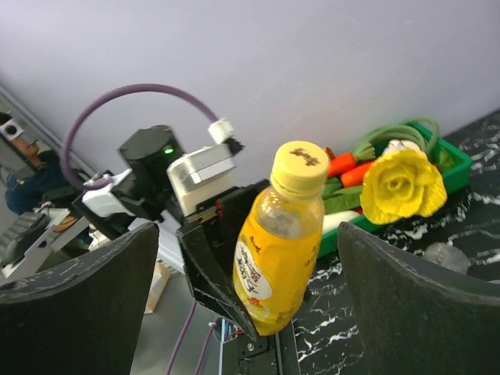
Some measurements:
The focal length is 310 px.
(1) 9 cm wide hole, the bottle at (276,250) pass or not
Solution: yep
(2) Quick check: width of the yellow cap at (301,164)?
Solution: about 2.9 cm
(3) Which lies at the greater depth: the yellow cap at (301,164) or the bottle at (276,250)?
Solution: the bottle
